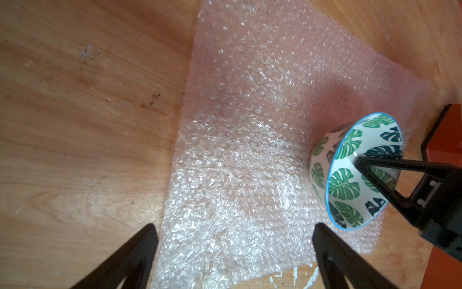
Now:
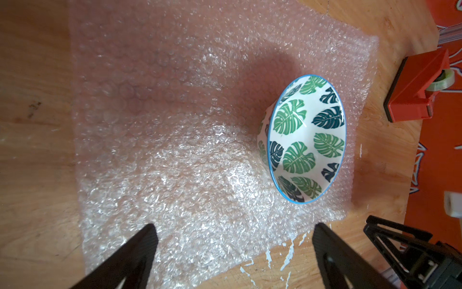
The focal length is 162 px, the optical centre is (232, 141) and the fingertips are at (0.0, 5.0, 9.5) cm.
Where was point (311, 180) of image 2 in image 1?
[353, 208]
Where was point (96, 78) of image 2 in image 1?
[203, 83]
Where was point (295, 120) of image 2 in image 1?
[347, 148]
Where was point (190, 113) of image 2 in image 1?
[262, 124]
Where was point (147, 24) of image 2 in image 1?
[246, 45]
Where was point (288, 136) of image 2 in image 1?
[337, 161]
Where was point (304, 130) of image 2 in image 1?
[353, 159]
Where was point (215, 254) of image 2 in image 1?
[255, 257]
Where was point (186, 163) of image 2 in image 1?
[249, 167]
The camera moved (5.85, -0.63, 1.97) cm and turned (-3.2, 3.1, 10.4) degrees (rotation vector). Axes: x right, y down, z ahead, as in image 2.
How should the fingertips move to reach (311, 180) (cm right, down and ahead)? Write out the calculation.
In image 1: (353, 208)
Lens distortion: small
With the camera's turn undone = (353, 208) rotated by (3.2, -3.1, -10.4) degrees = (347, 175)
Parallax in x = 347 − 311 = 36 px
Pixels from centre = 347 − 232 = 115 px
Depth = (focal length × move right − pixels from centre × move ahead) / parallax = (162 × 5.85 − 115 × 1.97) / 36 = (947.7 − 226.55) / 36 = 721.15 / 36 = 20.0 cm
Right of the camera ≈ 9.8 cm
Down from the camera ≈ 4.5 cm
From the fingertips = (right, down, depth) − fingertips = (9.8, 4.5, 20.0) − (0.0, 5.0, 9.5) = (9.8, -0.5, 10.5) cm
Between the fingers? no
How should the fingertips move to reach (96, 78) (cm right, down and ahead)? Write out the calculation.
In image 1: (203, 83)
Lens distortion: small
With the camera's turn undone = (203, 83) rotated by (3.2, -3.1, -10.4) degrees = (182, 79)
Parallax in x = 182 − 96 = 86 px
Pixels from centre = 182 − 232 = -50 px
Depth = (focal length × move right − pixels from centre × move ahead) / parallax = (162 × 5.85 − (-50) × 1.97) / 86 = (947.7 − (-98.5)) / 86 = 1046.2 / 86 = 12.2 cm
Right of the camera ≈ -10.3 cm
Down from the camera ≈ -4.4 cm
From the fingertips = (right, down, depth) − fingertips = (-10.3, -4.4, 12.2) − (0.0, 5.0, 9.5) = (-10.3, -9.4, 2.7) cm
Between the fingers? no
